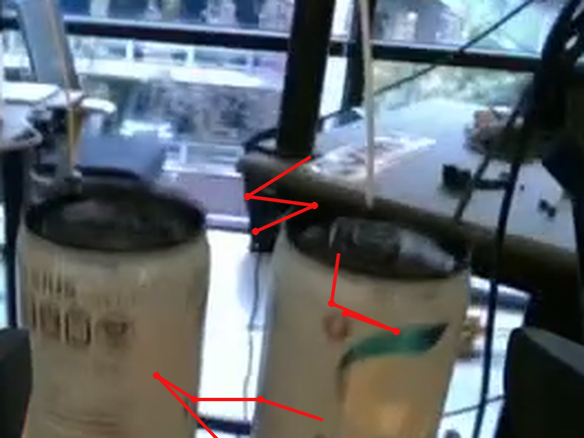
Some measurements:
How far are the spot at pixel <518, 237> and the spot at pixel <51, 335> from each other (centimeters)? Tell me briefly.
Somewhere around 58.7 centimeters.
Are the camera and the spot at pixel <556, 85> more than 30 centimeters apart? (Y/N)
Y
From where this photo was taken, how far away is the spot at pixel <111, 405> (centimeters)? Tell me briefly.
Approximately 20.1 centimeters.
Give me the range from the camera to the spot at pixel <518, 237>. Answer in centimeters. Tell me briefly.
71.1 centimeters.
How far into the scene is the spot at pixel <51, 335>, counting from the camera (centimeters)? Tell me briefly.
Depth: 19.4 centimeters.
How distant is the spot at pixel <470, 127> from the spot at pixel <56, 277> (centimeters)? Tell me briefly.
91.5 centimeters
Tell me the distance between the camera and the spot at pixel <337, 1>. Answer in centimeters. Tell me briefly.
Depth: 81.3 centimeters.
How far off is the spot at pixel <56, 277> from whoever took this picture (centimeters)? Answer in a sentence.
It's roughly 18.9 centimeters from the lens.
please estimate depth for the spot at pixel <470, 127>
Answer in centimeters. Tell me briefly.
103.9 centimeters from the camera.
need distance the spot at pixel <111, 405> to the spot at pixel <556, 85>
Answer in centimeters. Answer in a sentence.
I'd say 38.1 centimeters.
